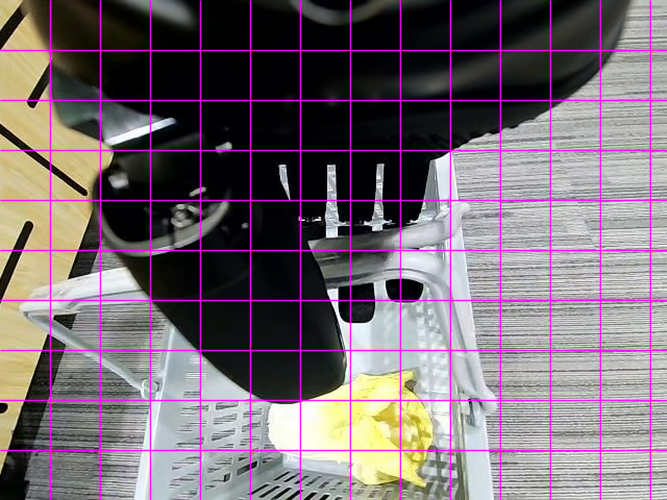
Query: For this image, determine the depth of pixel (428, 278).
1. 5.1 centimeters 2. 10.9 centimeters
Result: 2
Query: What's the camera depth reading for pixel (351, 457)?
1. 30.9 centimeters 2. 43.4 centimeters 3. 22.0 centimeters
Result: 1
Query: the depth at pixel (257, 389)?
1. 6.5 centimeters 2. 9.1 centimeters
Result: 2
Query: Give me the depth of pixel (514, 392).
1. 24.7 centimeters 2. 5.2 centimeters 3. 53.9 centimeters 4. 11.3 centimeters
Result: 3
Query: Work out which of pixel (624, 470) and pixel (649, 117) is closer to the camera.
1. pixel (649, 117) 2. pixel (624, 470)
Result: 2
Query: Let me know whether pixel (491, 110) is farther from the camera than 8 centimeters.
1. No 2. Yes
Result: 1
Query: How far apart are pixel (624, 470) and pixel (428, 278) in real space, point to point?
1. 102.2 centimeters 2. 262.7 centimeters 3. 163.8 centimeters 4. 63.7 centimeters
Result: 4
